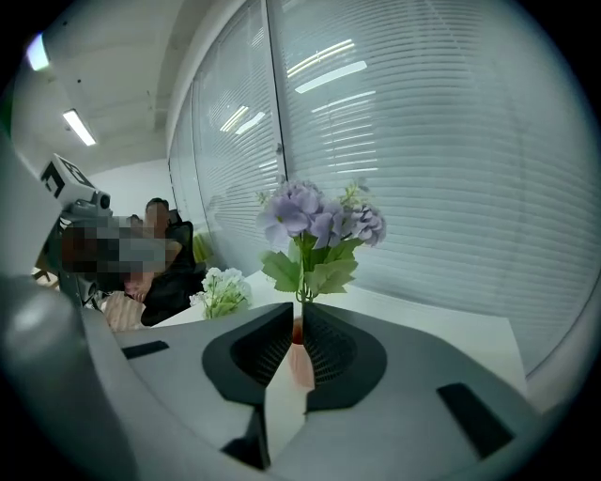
From the viewpoint of this photo, the surface at <209, 240> is 1327 mm away.
From the viewpoint of this photo, the surface at <386, 162> is 269 mm away.
The camera sees the surface at <234, 136> at a depth of 566 mm.
The estimated depth of the surface at <388, 159> from the camera is 264 mm.
The depth of the surface at <421, 224> is 262 mm.
